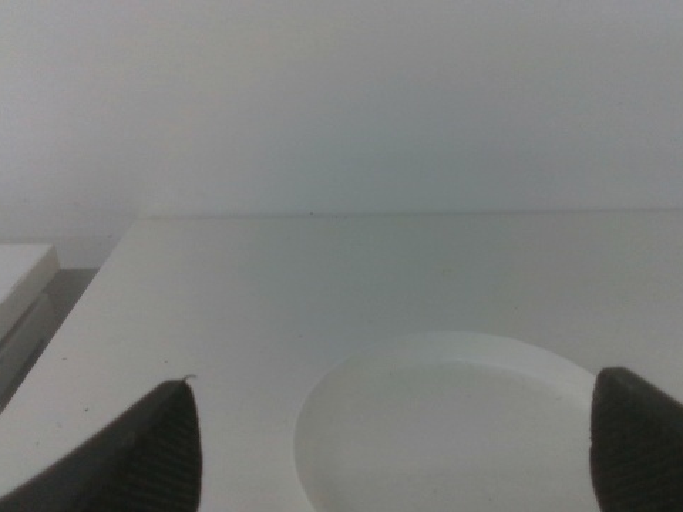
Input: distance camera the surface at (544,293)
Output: 0.508 meters.
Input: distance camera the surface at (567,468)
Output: 0.343 meters.
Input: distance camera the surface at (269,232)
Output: 0.620 meters.
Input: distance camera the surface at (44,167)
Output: 0.631 meters.
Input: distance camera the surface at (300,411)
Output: 0.366 meters.
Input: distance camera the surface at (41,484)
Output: 0.085 meters.
